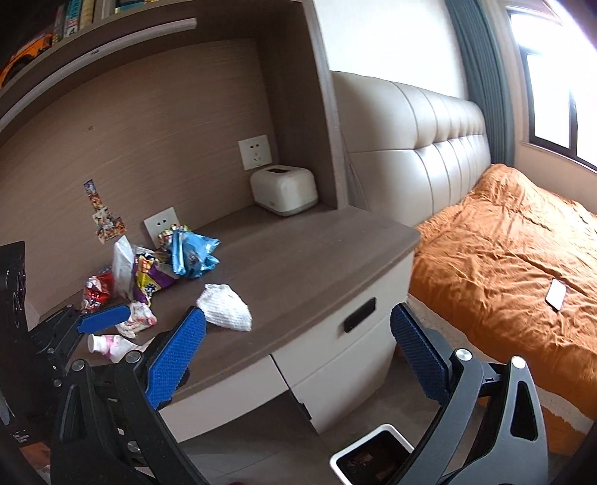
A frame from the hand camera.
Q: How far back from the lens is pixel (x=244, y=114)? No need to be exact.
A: 0.52 metres
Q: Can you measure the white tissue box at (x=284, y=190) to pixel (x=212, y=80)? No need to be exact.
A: 0.35 metres
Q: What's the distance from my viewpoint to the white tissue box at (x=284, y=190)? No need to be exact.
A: 0.49 metres
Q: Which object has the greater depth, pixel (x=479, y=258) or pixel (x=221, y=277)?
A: pixel (x=479, y=258)
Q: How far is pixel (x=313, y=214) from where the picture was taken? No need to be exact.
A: 0.51 metres
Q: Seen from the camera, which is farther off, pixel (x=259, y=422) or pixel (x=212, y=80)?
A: pixel (x=259, y=422)
